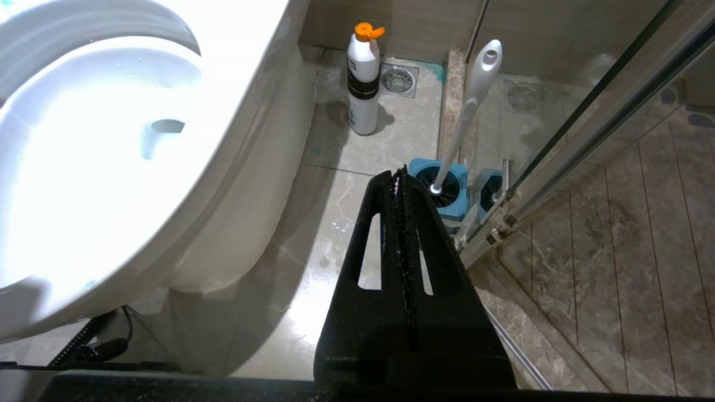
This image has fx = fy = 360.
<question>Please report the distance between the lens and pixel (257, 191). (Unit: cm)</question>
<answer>64.6 cm</answer>
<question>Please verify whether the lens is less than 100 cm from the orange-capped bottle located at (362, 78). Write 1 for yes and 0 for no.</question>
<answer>1</answer>
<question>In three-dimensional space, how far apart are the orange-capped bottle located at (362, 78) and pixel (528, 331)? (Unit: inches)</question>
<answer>22.2 in</answer>
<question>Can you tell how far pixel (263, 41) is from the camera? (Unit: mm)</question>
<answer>413 mm</answer>
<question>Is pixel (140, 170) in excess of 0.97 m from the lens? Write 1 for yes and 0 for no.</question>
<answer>0</answer>
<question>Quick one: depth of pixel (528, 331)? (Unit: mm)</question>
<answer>649 mm</answer>
